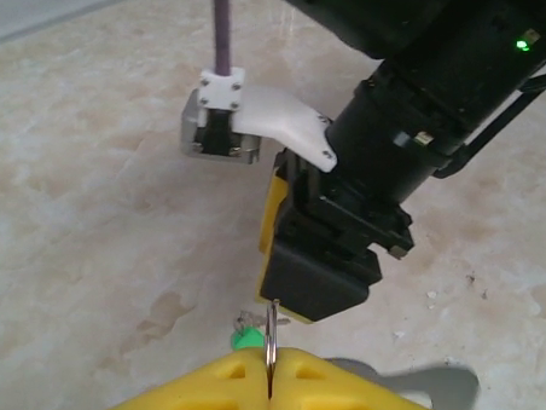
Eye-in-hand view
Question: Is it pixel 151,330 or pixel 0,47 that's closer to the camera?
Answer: Pixel 151,330.

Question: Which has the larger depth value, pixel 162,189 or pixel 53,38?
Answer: Pixel 53,38.

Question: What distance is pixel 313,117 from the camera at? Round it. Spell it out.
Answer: Twenty-five centimetres.

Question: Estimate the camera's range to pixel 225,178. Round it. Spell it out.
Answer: Forty-five centimetres.

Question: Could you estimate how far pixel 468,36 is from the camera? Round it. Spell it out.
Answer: Nineteen centimetres.

